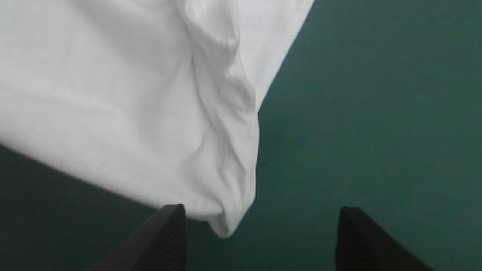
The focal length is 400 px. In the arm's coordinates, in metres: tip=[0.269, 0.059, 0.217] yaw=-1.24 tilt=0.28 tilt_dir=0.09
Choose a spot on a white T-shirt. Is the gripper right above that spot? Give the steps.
White T-shirt: pixel (140, 61)
Spot straight below the gripper: (244, 163)
Offset right in the image: about -0.064 m
Offset up in the image: about 0.061 m
Image right, in the arm's axes = (cos(yaw), sin(yaw)) = (cos(-1.24), sin(-1.24)) = (0.325, -0.946)
Image up, in the arm's axes = (-sin(yaw), cos(yaw)) = (0.946, 0.325)
Move = offset right * image right + offset up * image up = -0.064 * (0.325, -0.946) + 0.061 * (0.946, 0.325) = (0.037, 0.080) m
Goal = tip + move = (0.269, 0.059) + (0.037, 0.080) = (0.306, 0.139) m
Length of the move = sqrt(0.037^2 + 0.080^2) = 0.088 m
Lined up (within 0.02 m)? 0.088 >= 0.02, so no
